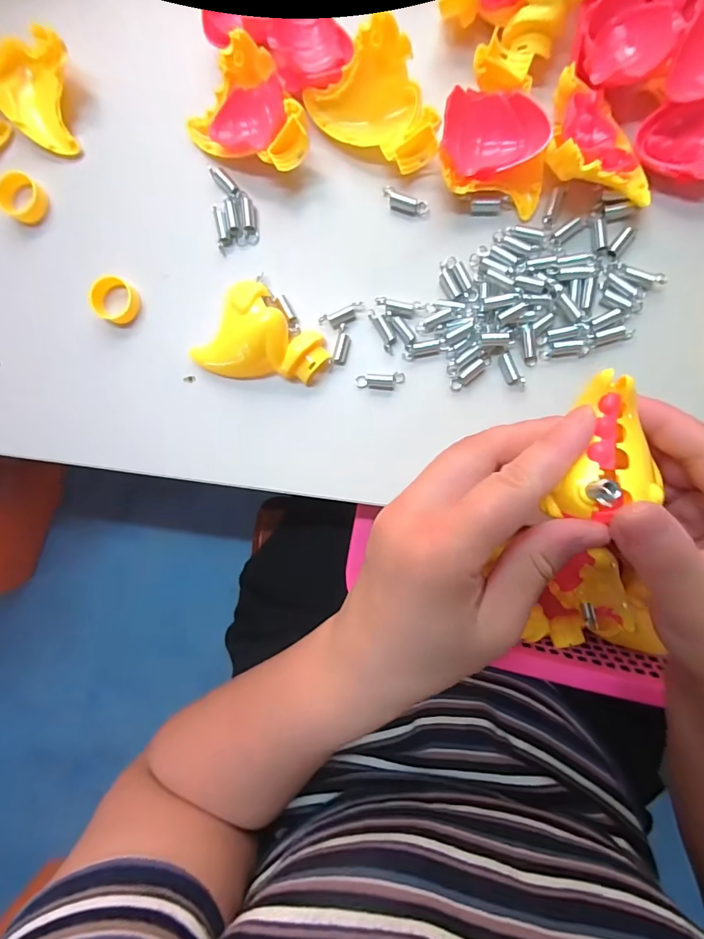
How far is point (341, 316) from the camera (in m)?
0.251
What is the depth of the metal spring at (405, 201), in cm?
24.6
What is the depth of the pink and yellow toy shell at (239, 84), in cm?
23.8
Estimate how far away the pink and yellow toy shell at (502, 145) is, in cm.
23.0
